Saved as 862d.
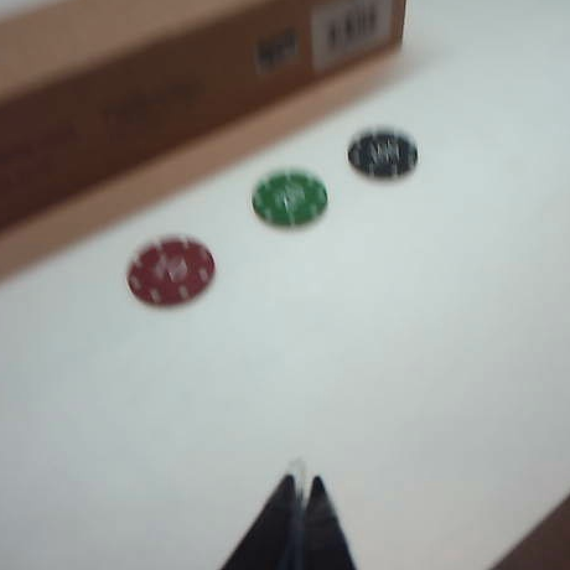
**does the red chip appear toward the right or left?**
Left

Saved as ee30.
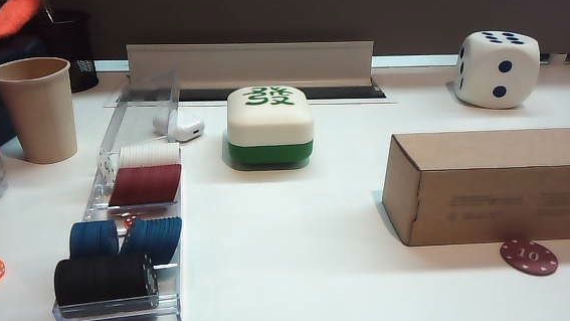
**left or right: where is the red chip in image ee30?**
Right

